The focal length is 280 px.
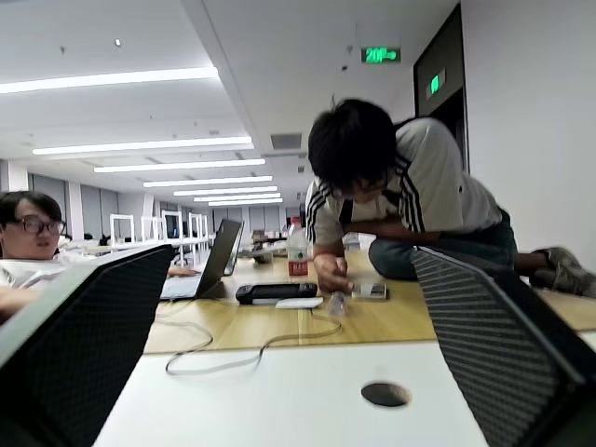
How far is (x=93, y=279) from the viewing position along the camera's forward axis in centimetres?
6.0

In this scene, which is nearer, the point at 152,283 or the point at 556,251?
the point at 152,283

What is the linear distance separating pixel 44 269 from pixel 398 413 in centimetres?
105.3

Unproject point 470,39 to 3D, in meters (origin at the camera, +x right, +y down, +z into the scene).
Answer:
(1.300, -1.500, 2.115)

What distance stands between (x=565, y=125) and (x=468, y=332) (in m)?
1.973

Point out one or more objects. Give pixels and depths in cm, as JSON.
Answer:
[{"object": "laptop", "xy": [210, 271], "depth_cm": 83.1}]

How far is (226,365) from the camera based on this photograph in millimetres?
370

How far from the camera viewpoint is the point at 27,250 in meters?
0.873

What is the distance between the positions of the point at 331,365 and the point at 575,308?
494 mm

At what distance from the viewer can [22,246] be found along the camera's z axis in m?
0.864

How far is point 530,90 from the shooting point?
5.286 feet

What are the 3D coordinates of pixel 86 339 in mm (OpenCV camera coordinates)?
(-43, 21, 57)

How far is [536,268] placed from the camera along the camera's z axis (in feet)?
2.603

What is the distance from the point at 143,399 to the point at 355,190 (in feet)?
1.926

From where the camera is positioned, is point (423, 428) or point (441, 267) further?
point (423, 428)

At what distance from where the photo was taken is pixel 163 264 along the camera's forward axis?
0.086m

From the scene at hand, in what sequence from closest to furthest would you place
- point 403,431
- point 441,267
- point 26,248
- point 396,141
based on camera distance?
1. point 441,267
2. point 403,431
3. point 396,141
4. point 26,248

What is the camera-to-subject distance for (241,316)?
58.2cm
